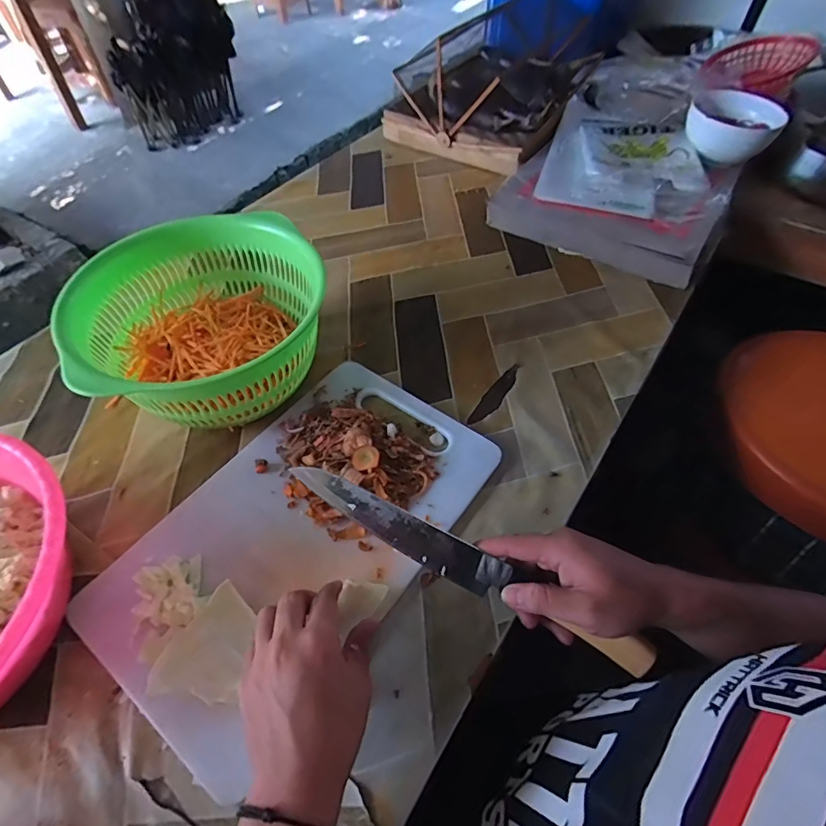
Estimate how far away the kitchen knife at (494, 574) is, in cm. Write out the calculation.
Opposite edges: (288, 468), (656, 658)
Actual size across the line of sight ≈ 30.3 cm
Apparent size = √((656 - 288)² + (658 - 468)²) = 414 px
Focal length ≈ 480 px
Depth = focal length · actual size / apparent size = 480 · 30.3 / 414 = 35.1 cm
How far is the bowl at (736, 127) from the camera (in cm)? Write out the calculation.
Opposite edges: (685, 121), (788, 121)
Actual size across the line of sight ≈ 15.0 cm
Apparent size = 788 - 685 = 103 px
Depth = focal length · actual size / apparent size = 480 · 15.0 / 103 = 69.9 cm
